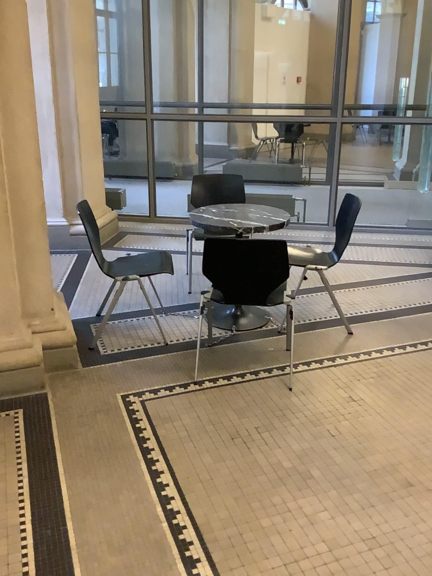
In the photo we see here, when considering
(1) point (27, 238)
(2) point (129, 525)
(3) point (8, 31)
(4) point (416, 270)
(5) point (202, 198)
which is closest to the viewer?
(2) point (129, 525)

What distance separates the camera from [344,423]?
269cm

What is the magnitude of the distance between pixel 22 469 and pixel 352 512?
52.0 inches

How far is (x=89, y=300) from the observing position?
13.6 feet

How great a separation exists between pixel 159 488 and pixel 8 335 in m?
1.18

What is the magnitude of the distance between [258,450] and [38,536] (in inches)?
36.9

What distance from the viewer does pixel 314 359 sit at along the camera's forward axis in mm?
3288

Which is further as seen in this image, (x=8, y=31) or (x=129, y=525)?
(x=8, y=31)

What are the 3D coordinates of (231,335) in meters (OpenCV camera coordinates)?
(0.09, 0.28, 3.43)

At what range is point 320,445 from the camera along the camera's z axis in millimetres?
2531

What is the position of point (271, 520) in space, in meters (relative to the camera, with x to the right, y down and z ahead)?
(0.20, 0.84, 2.11)

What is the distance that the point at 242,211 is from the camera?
3.66 meters

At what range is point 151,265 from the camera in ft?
12.7

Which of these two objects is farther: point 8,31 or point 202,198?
point 202,198

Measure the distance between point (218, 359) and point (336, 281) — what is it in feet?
5.41

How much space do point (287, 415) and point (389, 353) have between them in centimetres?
93

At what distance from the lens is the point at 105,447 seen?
251 cm

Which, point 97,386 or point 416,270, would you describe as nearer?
point 97,386

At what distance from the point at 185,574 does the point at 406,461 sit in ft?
3.48

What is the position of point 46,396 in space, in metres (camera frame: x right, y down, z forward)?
(-0.85, 0.54, 2.88)

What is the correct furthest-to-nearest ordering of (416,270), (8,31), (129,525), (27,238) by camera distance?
(416,270) → (27,238) → (8,31) → (129,525)

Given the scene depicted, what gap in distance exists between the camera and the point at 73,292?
14.1 ft

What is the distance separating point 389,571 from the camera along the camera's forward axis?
1909 mm
